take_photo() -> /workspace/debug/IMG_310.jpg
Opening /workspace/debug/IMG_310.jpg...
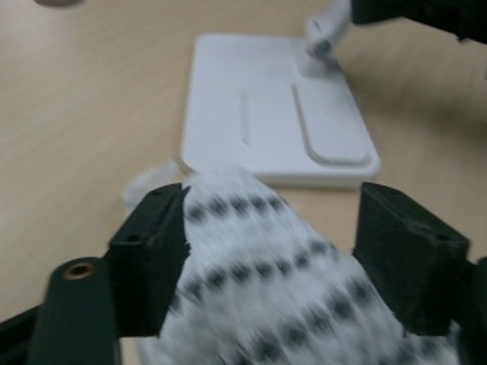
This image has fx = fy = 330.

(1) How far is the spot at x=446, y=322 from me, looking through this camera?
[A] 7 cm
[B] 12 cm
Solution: A
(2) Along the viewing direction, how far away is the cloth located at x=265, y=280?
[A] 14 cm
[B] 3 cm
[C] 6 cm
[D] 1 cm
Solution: A
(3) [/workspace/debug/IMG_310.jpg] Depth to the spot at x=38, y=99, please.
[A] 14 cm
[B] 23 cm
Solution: B
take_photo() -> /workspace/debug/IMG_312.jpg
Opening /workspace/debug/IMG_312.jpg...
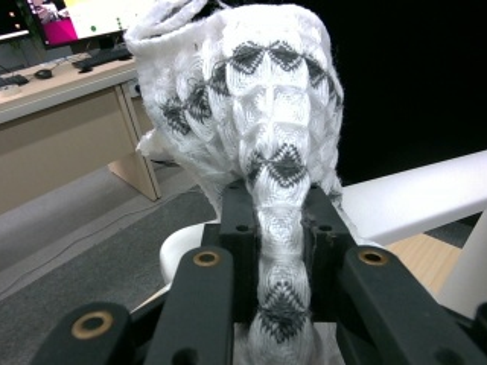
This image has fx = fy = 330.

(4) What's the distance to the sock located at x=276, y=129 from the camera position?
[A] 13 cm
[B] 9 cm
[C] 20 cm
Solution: B
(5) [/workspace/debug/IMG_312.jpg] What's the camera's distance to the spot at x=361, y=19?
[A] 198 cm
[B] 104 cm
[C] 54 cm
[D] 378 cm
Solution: B
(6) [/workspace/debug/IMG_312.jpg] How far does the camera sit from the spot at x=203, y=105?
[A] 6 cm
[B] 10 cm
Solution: B
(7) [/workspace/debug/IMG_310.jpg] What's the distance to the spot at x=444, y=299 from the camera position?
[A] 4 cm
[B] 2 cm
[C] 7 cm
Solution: C
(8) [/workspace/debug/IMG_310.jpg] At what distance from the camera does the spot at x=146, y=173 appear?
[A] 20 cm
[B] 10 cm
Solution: A
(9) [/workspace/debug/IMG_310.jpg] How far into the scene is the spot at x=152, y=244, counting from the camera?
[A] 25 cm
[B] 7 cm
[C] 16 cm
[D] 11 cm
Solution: B
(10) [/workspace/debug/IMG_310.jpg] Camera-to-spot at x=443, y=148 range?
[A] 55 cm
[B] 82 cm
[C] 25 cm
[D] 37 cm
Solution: C
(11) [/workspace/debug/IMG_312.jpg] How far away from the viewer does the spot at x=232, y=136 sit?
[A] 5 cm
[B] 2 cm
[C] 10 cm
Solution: C
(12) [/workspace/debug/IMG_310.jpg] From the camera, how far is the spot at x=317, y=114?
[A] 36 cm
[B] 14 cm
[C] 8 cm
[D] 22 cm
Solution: D
